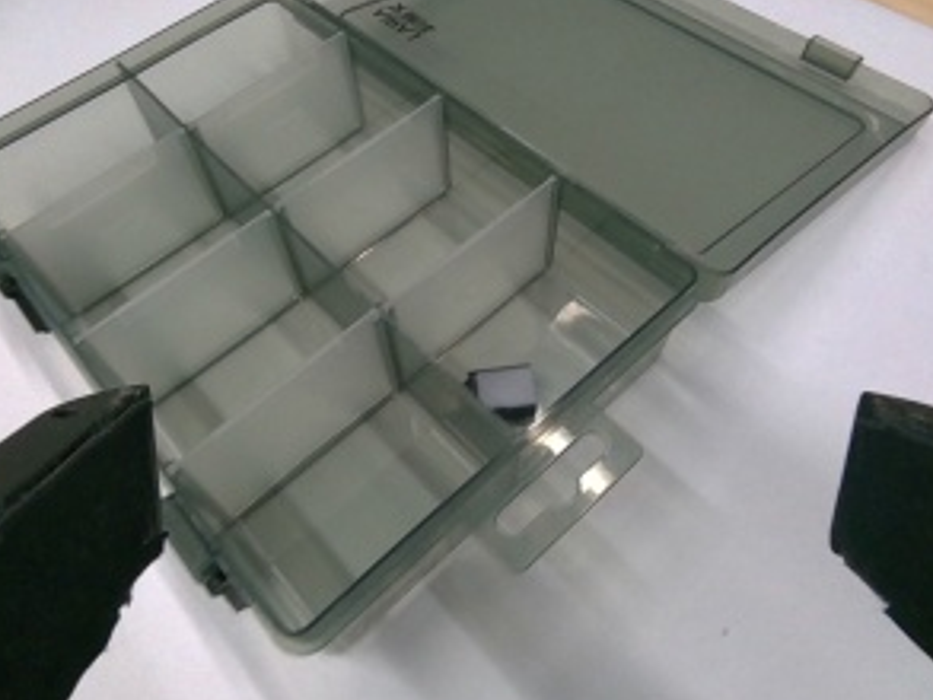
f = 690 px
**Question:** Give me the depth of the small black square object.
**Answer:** 197 millimetres

